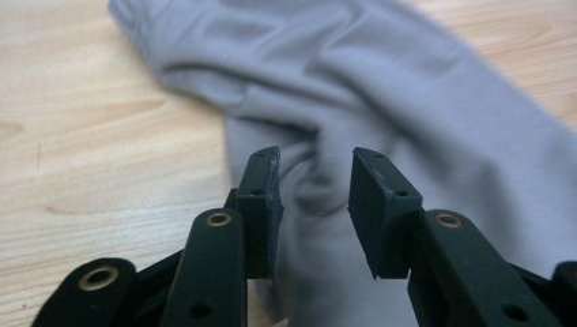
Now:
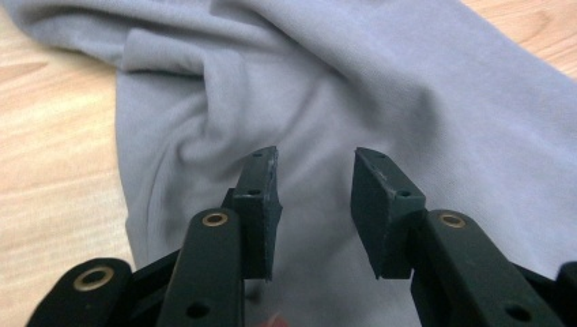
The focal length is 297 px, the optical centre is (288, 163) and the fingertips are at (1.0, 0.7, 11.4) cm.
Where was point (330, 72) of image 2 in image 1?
[402, 132]
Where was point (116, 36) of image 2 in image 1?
[234, 89]
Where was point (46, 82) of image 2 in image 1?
[165, 118]
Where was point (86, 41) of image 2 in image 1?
[210, 91]
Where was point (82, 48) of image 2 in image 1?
[205, 96]
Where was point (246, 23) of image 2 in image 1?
[337, 88]
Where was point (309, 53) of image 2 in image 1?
[384, 114]
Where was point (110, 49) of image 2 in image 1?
[229, 99]
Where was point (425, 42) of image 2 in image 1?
[478, 113]
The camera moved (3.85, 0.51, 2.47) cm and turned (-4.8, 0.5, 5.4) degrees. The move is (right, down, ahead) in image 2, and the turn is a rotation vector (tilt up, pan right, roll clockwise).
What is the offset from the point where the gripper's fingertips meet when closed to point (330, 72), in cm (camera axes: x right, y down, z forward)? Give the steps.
In image 1: (402, 132)
Lens distortion: small
With the camera's turn undone = (402, 132) rotated by (4.8, -0.5, -5.4) degrees = (396, 96)
Parallax in x = 396 - 330 = 66 px
Pixels from centre = 396 - 288 = 108 px
Depth = (focal length * move right - pixels from centre * move ahead) / parallax = (297 * 3.85 - 108 * 2.47) / 66 = (1143.45 - 266.76) / 66 = 876.69 / 66 = 13.3 cm
Right of the camera = (x - centre x) * depth / focal length = (330 - 288) * 13.3 / 297 = 1.9 cm
Down from the camera = (y - centre y) * depth / focal length = (72 - 163) * 13.3 / 297 = -4.1 cm
Offset = (right, down, depth) - fingertips = (1.9, -4.1, 13.3) - (1.0, 0.7, 11.4) = (0.9, -4.8, 1.9) cm
Between the fingers? no
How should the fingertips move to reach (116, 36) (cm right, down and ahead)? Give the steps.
In image 1: (234, 89)
Lens distortion: small
With the camera's turn undone = (234, 89) rotated by (4.8, -0.5, -5.4) degrees = (222, 68)
Parallax in x = 222 - 116 = 106 px
Pixels from centre = 222 - 288 = -66 px
Depth = (focal length * move right - pixels from centre * move ahead) / parallax = (297 * 3.85 - (-66) * 2.47) / 106 = (1143.45 - (-163.02)) / 106 = 1306.47 / 106 = 12.3 cm
Right of the camera ~ -7.2 cm
Down from the camera ~ -5.4 cm
Offset = (right, down, depth) - fingertips = (-7.2, -5.4, 12.3) - (1.0, 0.7, 11.4) = (-8.2, -6.1, 0.9) cm
Between the fingers? no
